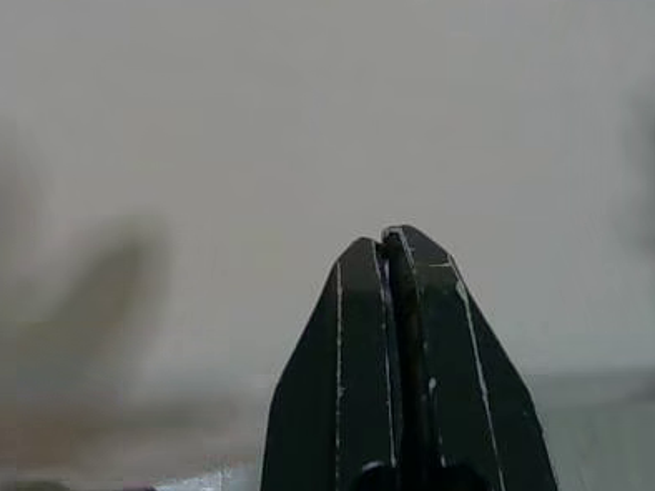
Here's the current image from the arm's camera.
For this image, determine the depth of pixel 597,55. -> ~39.0 cm
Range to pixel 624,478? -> ~90.0 cm
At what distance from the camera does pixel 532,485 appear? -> ~6.7 cm
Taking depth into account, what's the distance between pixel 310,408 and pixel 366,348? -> ~1.0 cm
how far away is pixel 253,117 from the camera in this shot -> ~30.5 cm
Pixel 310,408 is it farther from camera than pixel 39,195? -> no
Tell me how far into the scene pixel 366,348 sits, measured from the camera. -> ~8.0 cm
